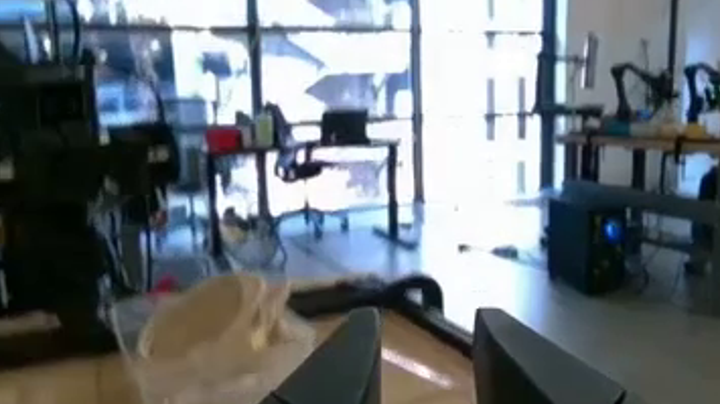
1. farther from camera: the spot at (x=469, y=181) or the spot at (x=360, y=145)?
the spot at (x=469, y=181)
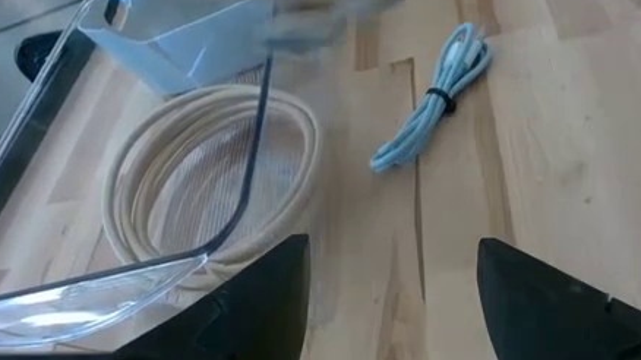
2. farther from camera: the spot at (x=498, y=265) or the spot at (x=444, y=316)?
the spot at (x=444, y=316)
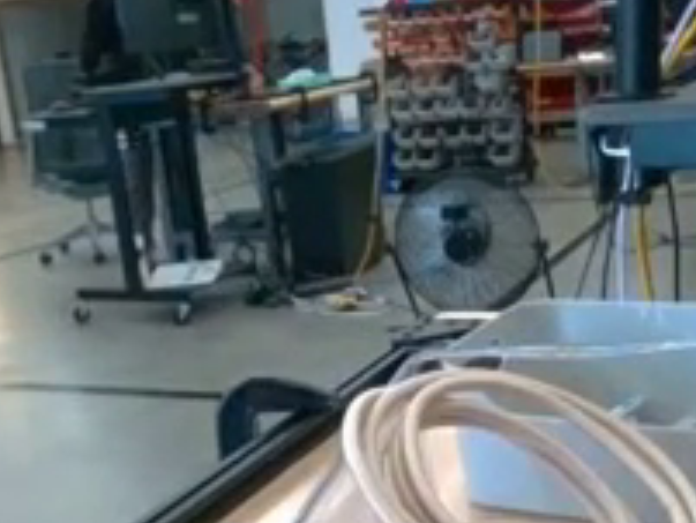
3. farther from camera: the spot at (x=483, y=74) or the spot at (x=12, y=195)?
the spot at (x=12, y=195)
